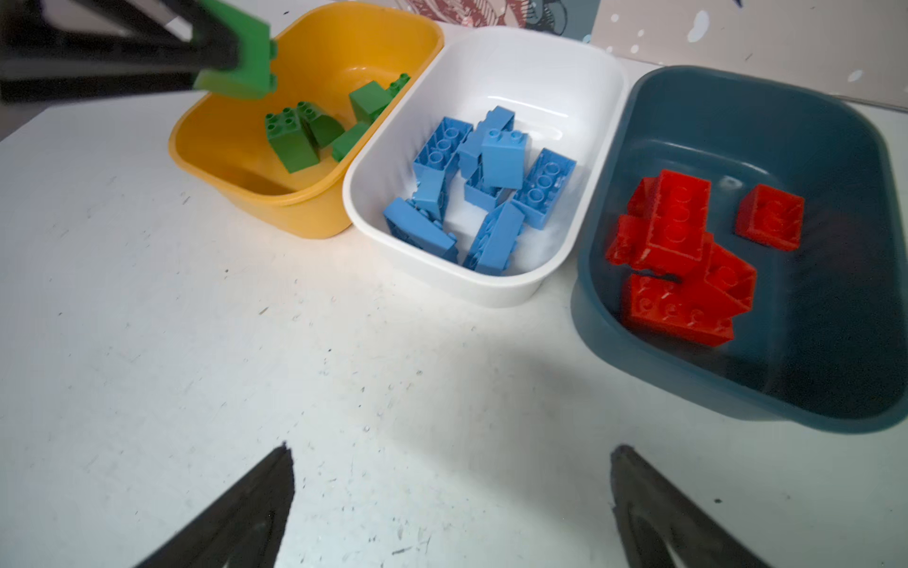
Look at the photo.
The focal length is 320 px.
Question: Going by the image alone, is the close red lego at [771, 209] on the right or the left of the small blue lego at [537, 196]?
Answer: right

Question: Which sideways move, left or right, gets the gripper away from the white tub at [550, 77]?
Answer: left

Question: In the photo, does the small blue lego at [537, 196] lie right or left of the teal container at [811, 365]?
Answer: left

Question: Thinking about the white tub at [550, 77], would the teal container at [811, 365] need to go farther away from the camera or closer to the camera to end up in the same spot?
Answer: farther

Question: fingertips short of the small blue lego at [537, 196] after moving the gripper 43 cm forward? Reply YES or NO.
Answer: NO

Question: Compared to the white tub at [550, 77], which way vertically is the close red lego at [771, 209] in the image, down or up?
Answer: down

